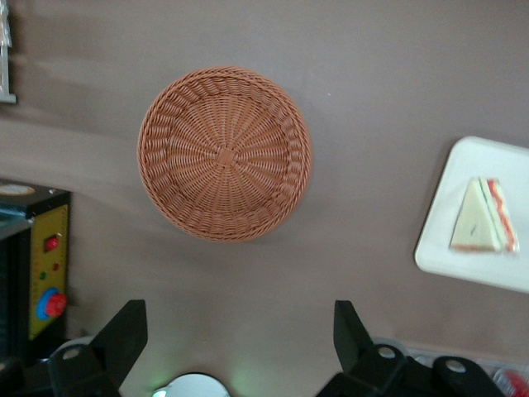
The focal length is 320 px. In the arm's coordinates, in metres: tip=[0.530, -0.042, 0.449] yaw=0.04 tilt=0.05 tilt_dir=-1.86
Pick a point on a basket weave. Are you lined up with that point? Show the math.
Basket weave: at (225, 144)
Where the gripper would land: (262, 181)
Error right in the picture ≈ -0.065 m
Error up in the picture ≈ 0.069 m
Picture right, in the arm's axes = (cos(yaw), sin(yaw)) = (cos(0.04), sin(0.04)) = (0.999, 0.040)
Picture up, in the arm's axes = (-sin(yaw), cos(yaw)) = (-0.040, 0.999)
Move = error right × picture right + error up × picture up = -0.065 × (0.999, 0.040) + 0.069 × (-0.040, 0.999) = (-0.068, 0.066) m
Goal = tip + move = (0.530, -0.042) + (-0.068, 0.066) = (0.462, 0.024) m
Distance to move = √((-0.068)² + 0.066²) = 0.095 m
Lined up (within 0.02 m)? 0.095 ≥ 0.02, so no
